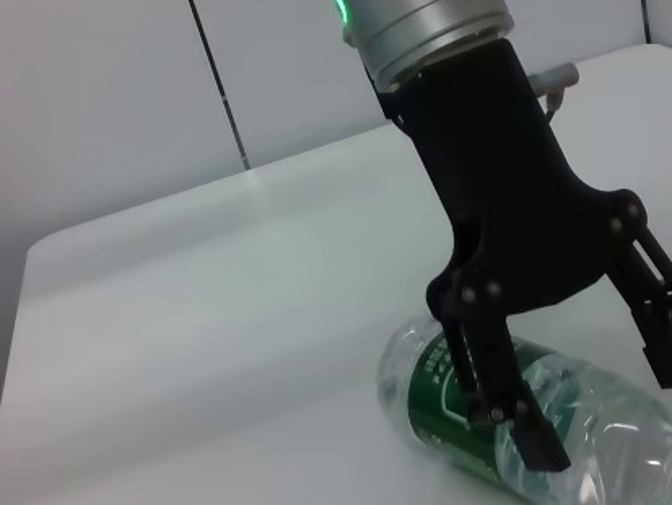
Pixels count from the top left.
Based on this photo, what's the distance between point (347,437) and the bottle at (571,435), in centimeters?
15.9 cm
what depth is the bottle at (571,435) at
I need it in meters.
0.353 m
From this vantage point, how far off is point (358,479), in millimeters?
458 mm
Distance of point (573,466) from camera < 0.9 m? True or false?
True
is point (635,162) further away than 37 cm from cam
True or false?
True
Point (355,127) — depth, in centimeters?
90.9 cm
